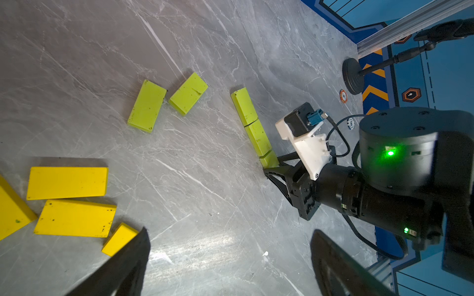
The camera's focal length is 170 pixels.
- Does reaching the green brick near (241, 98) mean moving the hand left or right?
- It's right for the green brick near (241, 98).
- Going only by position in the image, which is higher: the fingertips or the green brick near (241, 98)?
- The green brick near (241, 98) is higher in the image.
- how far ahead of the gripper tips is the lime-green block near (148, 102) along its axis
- 0.157 metres.
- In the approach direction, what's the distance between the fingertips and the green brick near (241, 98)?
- The green brick near (241, 98) is 0.238 metres ahead.
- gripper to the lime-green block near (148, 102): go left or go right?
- Going by the photo, left.
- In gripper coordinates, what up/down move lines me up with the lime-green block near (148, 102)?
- You'd move 0.037 metres up.
